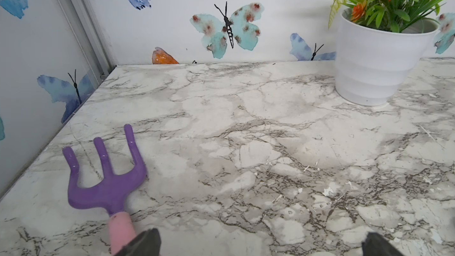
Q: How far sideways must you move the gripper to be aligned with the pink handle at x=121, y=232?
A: Just about 11.9 cm to the left.
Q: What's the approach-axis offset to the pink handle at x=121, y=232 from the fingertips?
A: The pink handle at x=121, y=232 is 6.3 cm ahead.
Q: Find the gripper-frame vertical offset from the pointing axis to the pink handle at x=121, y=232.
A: Move 7.9 cm down.
